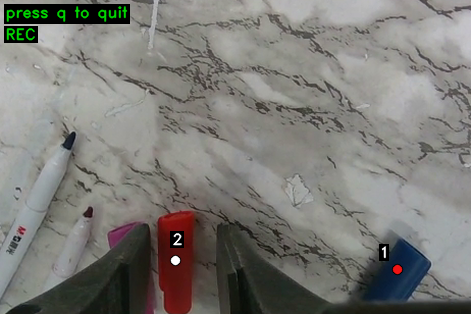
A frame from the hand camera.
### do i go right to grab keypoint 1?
yes

